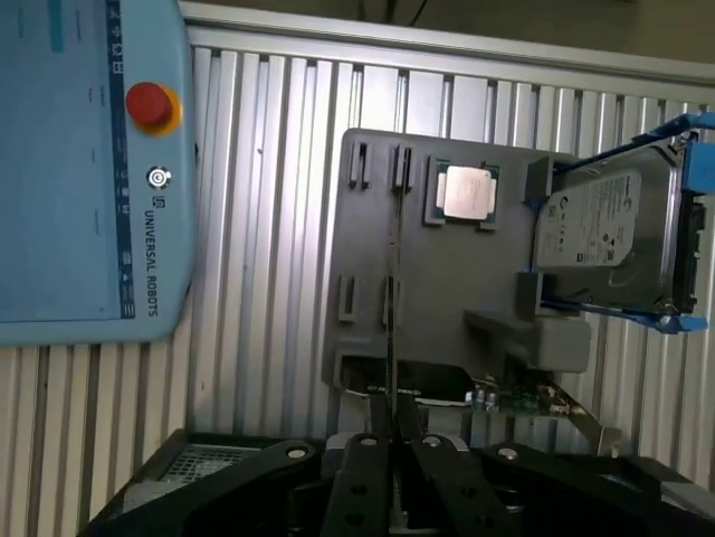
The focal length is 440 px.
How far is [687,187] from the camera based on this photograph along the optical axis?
0.230 meters

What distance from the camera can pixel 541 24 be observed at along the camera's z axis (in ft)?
4.006

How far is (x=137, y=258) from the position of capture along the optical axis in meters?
0.329

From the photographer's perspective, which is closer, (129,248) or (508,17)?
(129,248)

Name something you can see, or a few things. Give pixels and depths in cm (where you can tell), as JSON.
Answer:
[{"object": "light blue teach pendant", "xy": [78, 168], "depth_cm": 32.7}, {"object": "slatted table", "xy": [268, 224], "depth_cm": 37.0}, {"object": "holder tray", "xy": [436, 302], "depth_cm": 37.6}, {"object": "ram", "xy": [392, 291]}, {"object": "square silver processor", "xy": [465, 191], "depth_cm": 36.3}]

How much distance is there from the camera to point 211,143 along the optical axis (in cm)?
36.8

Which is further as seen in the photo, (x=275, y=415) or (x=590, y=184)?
(x=275, y=415)

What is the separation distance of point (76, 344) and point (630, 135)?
0.503 meters

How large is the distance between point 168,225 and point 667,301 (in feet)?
1.080

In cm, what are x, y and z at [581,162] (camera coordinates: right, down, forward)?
(16.6, -8.2, 32.2)

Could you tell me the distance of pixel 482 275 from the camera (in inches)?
14.93

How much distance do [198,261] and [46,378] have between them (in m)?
0.158

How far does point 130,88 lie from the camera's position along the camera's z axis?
301 mm

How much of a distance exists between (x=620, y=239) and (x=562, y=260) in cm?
6.2

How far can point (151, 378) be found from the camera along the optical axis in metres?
0.362

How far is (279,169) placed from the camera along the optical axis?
37.1 centimetres

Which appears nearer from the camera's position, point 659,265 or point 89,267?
point 659,265

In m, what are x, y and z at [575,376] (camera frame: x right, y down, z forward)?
(0.198, 0.093, 0.394)
